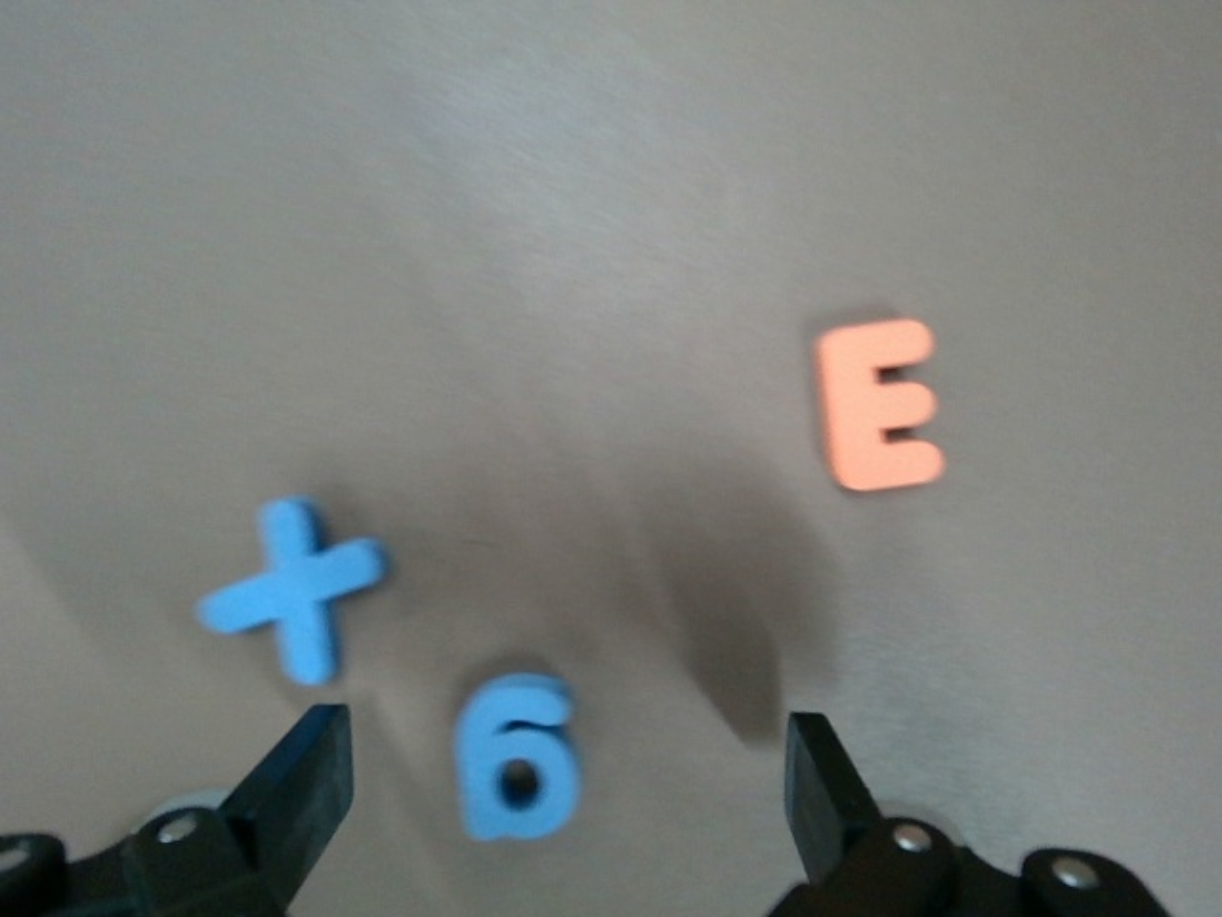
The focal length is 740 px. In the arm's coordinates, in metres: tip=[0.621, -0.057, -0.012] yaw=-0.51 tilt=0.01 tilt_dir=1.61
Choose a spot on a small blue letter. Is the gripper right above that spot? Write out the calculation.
Small blue letter: pixel (520, 778)
Where the gripper would land: (570, 746)
Error right in the picture ≈ -0.011 m
Error up in the picture ≈ -0.004 m
Picture right, in the arm's axes = (cos(yaw), sin(yaw)) = (cos(-0.51), sin(-0.51)) = (0.873, -0.488)
Picture up, in the arm's axes = (-sin(yaw), cos(yaw)) = (0.488, 0.873)
Move = error right × picture right + error up × picture up = -0.011 × (0.873, -0.488) + (-0.004) × (0.488, 0.873) = (-0.012, 0.002) m
New position = tip + move = (0.621, -0.057) + (-0.012, 0.002) = (0.609, -0.055) m
Distance to move = √((-0.012)² + 0.002²) = 0.012 m
Lined up (within 0.02 m)? 0.012 < 0.02, so yes
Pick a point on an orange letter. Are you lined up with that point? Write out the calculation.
Orange letter: pixel (863, 405)
Where the gripper would land: (570, 746)
Error right in the picture ≈ 0.059 m
Error up in the picture ≈ 0.074 m
Picture right, in the arm's axes = (cos(yaw), sin(yaw)) = (cos(-0.51), sin(-0.51)) = (0.873, -0.488)
Picture up, in the arm's axes = (-sin(yaw), cos(yaw)) = (0.488, 0.873)
Move = error right × picture right + error up × picture up = 0.059 × (0.873, -0.488) + 0.074 × (0.488, 0.873) = (0.088, 0.036) m
New position = tip + move = (0.621, -0.057) + (0.088, 0.036) = (0.709, -0.021) m
Distance to move = √(0.088² + 0.036²) = 0.095 m
Lined up (within 0.02 m)? 0.095 ≥ 0.02, so no
